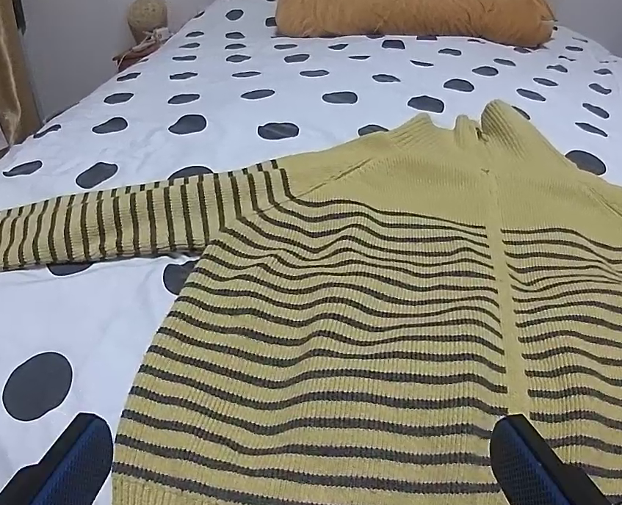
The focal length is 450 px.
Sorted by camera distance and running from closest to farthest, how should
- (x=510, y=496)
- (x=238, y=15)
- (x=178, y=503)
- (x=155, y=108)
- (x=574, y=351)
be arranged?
1. (x=510, y=496)
2. (x=178, y=503)
3. (x=574, y=351)
4. (x=155, y=108)
5. (x=238, y=15)

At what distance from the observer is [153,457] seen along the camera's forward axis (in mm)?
228

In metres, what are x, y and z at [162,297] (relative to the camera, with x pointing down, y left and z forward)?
(0.035, 0.117, 0.341)

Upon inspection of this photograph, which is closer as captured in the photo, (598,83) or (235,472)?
(235,472)

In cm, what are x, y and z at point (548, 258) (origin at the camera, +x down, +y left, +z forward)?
(0.2, -21.0, 36.0)

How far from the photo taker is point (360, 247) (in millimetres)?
376

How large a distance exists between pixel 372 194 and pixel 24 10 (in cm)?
214.0

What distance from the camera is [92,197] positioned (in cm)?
46.3

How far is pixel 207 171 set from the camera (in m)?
0.522

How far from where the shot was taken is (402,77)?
82.1 centimetres

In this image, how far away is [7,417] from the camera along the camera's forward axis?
247 mm

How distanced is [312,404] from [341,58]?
2.840ft

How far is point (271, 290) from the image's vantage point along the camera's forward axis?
1.098 ft

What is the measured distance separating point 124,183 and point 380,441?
433 mm

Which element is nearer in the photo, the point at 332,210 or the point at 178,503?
the point at 178,503

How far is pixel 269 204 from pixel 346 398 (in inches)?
8.84

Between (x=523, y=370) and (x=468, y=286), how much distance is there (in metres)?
0.088

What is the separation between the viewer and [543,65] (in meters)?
0.968

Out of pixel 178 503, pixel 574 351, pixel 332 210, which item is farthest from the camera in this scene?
pixel 332 210

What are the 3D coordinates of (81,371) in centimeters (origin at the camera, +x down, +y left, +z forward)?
(8.1, 16.1, 28.1)

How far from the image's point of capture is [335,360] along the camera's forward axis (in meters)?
0.272

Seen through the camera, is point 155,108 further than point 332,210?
Yes

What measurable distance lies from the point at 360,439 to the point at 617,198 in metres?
0.388
